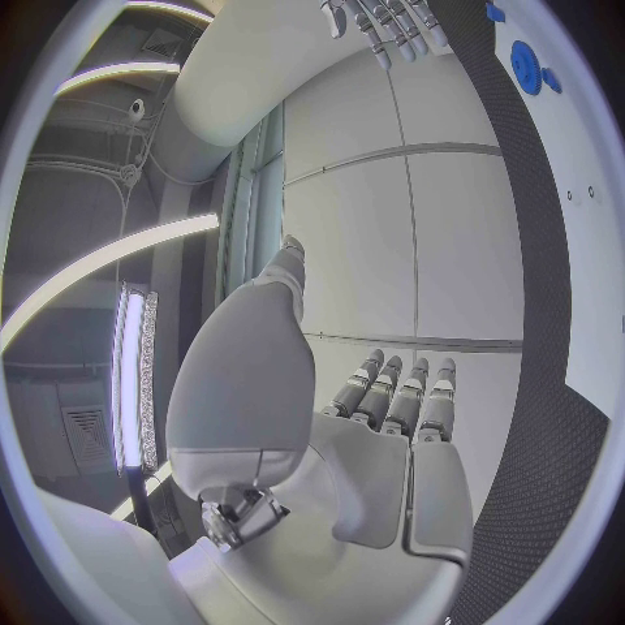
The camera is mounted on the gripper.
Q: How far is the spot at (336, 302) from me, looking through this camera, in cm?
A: 99.4 cm.
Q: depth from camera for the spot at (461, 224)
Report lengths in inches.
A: 24.7 in.
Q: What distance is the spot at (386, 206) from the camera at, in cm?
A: 81.8 cm.
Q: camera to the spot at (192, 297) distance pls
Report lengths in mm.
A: 1641 mm.
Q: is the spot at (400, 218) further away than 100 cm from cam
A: No.
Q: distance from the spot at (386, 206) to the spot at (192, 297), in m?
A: 1.929 m.
